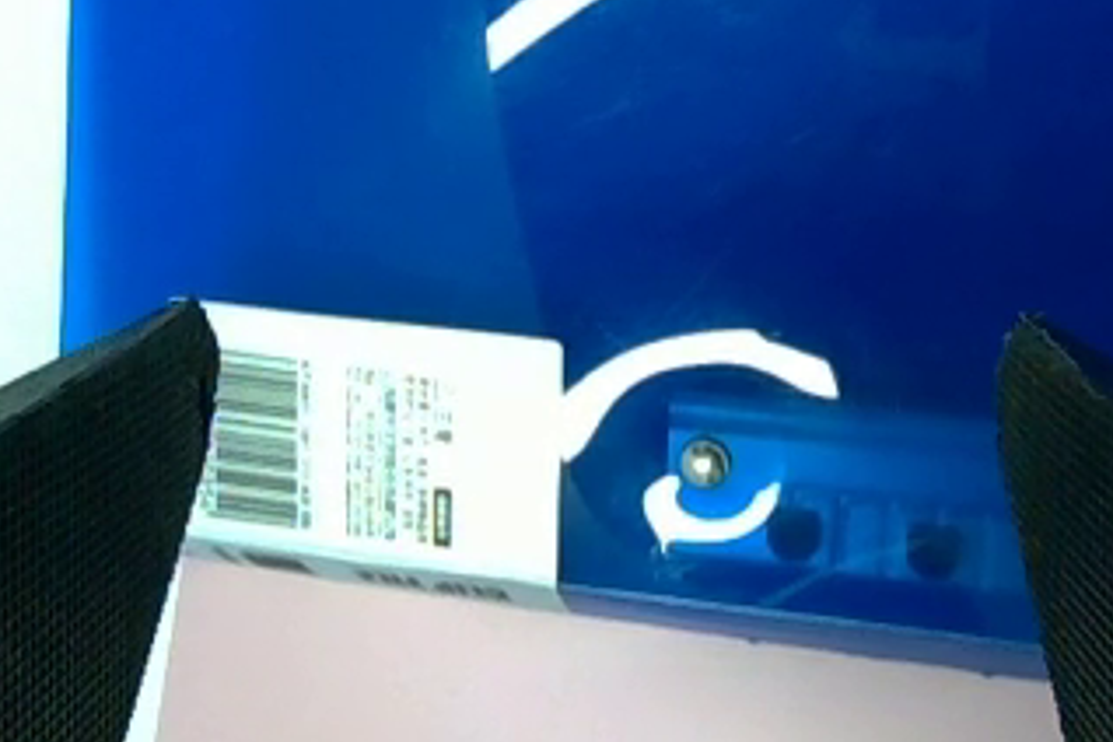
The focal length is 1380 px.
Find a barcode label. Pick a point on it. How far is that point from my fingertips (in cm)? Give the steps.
Where the fingertips would meet: pixel (594, 333), depth ≈ 14.9 cm
Barcode label: pixel (253, 484), depth ≈ 23.3 cm
Ahead = object depth − fingertip depth = 23.3 − 14.9 = 8.4 cm
Right of the fingertips ≈ -6.1 cm
Down from the fingertips ≈ 3.6 cm
Straight-line distance = √(ahead² + right² + down²) = √(8.4² + (-6.1)² + 3.6²) = 11.0 cm
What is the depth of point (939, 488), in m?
0.214
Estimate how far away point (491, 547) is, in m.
0.227
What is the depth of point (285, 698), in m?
0.256
